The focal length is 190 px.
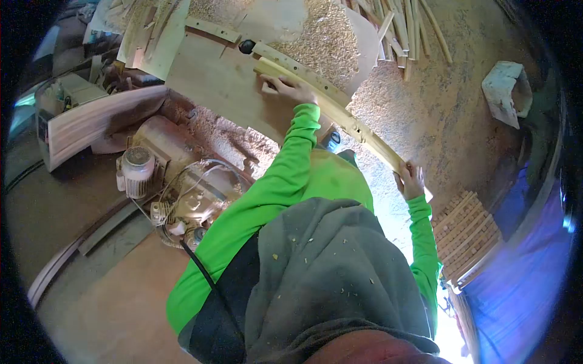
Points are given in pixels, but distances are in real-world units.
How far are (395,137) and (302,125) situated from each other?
1.136 metres

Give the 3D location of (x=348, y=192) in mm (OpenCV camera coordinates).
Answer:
(135, 20, 420)

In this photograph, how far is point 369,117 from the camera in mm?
1170

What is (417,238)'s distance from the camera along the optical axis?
41.8cm

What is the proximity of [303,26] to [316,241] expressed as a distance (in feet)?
1.613

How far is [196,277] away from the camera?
17.2cm

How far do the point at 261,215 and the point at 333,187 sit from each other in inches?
7.87

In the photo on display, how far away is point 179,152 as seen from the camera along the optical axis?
904mm

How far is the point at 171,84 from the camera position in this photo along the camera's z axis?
45.7 centimetres

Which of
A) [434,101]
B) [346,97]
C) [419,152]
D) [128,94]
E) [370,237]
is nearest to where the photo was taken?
[370,237]

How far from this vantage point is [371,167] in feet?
4.463

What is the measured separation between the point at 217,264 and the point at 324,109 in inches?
15.65

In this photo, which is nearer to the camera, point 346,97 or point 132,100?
point 346,97

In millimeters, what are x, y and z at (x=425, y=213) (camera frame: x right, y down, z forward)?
(390, 86, 431)

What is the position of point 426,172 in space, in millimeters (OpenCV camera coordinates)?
(1169, -98, 1289)

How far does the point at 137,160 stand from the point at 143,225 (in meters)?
0.410

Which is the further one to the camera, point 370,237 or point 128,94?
point 128,94

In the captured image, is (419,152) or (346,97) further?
(419,152)

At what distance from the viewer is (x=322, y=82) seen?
1.375 feet

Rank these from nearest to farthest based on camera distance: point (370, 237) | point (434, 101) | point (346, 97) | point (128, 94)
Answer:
point (370, 237)
point (346, 97)
point (128, 94)
point (434, 101)

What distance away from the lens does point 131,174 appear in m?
0.660

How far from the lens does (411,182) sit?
17.59 inches

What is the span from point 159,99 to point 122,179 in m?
0.818
